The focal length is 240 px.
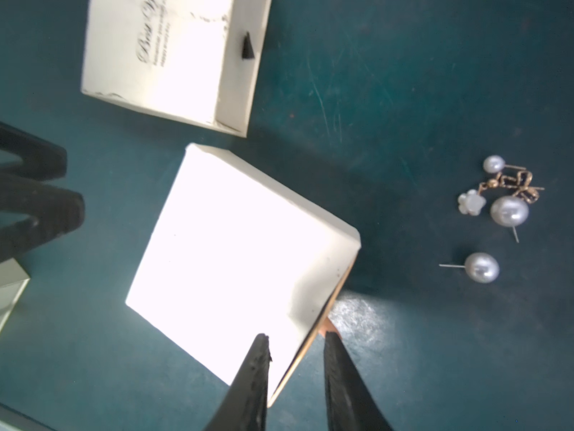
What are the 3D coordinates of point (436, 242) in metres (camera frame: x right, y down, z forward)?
(0.080, 0.013, 0.131)

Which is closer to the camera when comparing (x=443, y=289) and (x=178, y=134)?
(x=443, y=289)

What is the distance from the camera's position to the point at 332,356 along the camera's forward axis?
7.9cm

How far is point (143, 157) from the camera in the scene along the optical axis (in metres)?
0.163

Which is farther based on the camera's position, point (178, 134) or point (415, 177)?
point (178, 134)

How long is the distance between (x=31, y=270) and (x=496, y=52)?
1.110 ft

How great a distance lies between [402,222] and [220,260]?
98mm

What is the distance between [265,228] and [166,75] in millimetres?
83

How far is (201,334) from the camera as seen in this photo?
122 mm

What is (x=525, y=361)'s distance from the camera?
0.127 metres

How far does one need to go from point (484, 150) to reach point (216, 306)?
0.500 ft

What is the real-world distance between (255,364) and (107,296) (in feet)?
0.524

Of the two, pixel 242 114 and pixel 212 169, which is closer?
pixel 212 169

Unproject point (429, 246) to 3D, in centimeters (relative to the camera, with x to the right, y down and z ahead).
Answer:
(7.7, 1.5, 13.1)

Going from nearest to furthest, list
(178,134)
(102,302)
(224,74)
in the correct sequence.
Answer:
(224,74)
(178,134)
(102,302)

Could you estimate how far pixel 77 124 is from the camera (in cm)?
17.3

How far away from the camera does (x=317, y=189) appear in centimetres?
14.1

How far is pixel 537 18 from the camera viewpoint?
0.372ft

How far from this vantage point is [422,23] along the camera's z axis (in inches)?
4.84

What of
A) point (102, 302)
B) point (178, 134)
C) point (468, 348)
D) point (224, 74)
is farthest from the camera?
point (102, 302)

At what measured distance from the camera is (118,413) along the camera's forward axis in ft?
0.621

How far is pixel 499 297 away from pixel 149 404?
0.239 m

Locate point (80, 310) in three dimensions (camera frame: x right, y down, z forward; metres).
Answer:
(-0.161, 0.069, 0.187)
